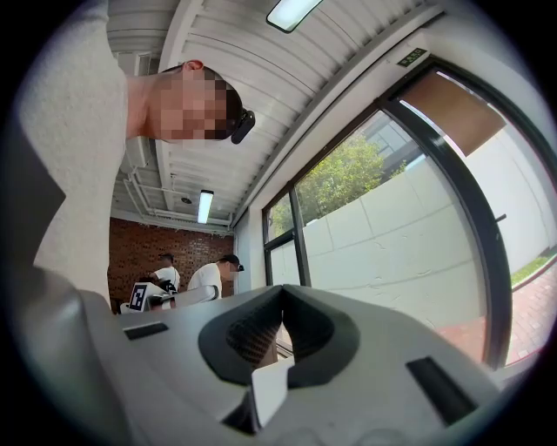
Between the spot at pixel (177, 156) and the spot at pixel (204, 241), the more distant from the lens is the spot at pixel (204, 241).
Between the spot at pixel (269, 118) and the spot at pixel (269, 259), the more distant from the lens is the spot at pixel (269, 259).
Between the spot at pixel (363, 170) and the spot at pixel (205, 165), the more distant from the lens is the spot at pixel (205, 165).
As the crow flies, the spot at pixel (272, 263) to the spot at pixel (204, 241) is 197 cm.
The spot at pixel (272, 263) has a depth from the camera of 205 cm.
